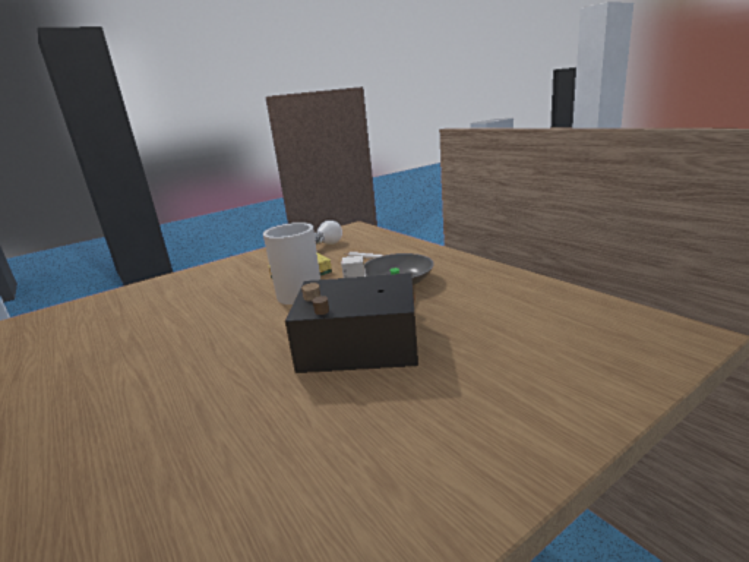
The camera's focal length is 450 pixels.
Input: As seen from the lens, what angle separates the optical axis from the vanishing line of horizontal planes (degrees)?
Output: 22°
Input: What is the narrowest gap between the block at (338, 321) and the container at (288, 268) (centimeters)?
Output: 8.0 cm
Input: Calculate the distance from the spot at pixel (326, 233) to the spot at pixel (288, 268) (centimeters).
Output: 26.3 cm
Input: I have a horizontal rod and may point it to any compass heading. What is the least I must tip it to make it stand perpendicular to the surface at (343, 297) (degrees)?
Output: 90°
